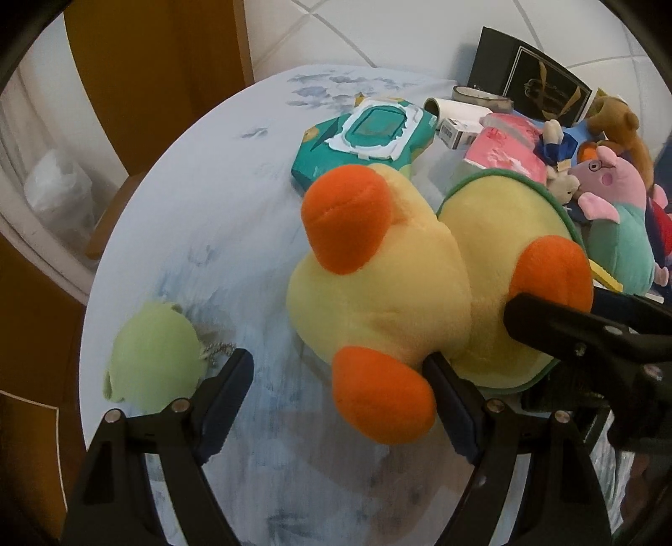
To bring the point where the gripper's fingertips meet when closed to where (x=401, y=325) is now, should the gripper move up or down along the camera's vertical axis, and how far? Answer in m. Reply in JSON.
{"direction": "up", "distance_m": 0.019}

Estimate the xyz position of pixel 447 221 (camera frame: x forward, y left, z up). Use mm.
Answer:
(108, -51, 29)

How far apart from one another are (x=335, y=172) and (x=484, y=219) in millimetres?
66

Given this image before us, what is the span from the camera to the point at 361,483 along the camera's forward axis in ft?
0.396

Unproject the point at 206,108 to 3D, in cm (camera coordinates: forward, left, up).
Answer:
(41.4, 28.0, 38.4)

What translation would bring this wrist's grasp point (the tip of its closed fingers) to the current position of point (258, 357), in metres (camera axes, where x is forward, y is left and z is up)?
(0.024, 0.049, -0.011)

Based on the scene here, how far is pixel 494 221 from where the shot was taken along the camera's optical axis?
0.303 feet

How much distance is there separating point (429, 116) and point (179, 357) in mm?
281

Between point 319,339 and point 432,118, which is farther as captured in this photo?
point 432,118

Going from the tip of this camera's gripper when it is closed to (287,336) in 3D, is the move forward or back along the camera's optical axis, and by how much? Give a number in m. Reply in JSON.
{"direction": "forward", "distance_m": 0.030}

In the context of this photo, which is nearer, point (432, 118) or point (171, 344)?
point (171, 344)

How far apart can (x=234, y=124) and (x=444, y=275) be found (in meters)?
0.335

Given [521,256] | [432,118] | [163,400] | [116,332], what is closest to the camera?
[521,256]

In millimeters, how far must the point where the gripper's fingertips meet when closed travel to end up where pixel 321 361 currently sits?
28

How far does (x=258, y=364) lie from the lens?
0.500 feet

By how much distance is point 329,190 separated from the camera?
0.085 metres

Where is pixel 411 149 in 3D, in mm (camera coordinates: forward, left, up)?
(180, -61, 108)

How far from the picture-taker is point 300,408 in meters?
0.141

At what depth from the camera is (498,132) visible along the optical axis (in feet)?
0.674

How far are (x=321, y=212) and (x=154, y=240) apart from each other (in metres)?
0.198

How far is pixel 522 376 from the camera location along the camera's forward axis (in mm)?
97

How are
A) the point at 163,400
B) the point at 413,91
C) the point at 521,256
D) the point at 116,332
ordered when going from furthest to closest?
the point at 413,91 > the point at 116,332 > the point at 163,400 > the point at 521,256

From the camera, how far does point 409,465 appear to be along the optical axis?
0.125 metres

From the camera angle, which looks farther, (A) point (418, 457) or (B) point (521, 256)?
(A) point (418, 457)

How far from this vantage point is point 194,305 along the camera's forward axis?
0.169 m

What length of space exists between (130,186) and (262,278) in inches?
26.05

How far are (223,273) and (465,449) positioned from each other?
0.599ft
